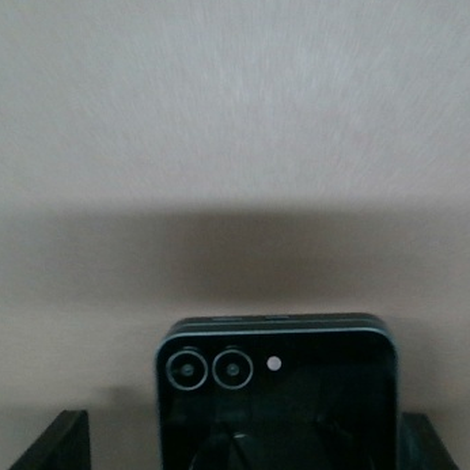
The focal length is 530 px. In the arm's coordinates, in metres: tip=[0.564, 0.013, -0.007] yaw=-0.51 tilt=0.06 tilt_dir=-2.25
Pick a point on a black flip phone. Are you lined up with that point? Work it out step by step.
Black flip phone: at (277, 431)
Spot straight below the gripper: (245, 425)
Gap right in the image ≈ 0.011 m
Gap up in the image ≈ 0.009 m
Image right, in the arm's axes = (cos(yaw), sin(yaw)) = (cos(-0.51), sin(-0.51)) = (0.873, -0.488)
Image up, in the arm's axes = (-sin(yaw), cos(yaw)) = (0.488, 0.873)
Move = gap right × image right + gap up × image up = 0.011 × (0.873, -0.488) + 0.009 × (0.488, 0.873) = (0.014, 0.002) m
Target = tip + move = (0.564, 0.013) + (0.014, 0.002) = (0.578, 0.015) m
Distance to move = √(0.014² + 0.002²) = 0.014 m
Lined up (within 0.02 m)? 0.014 < 0.02, so yes
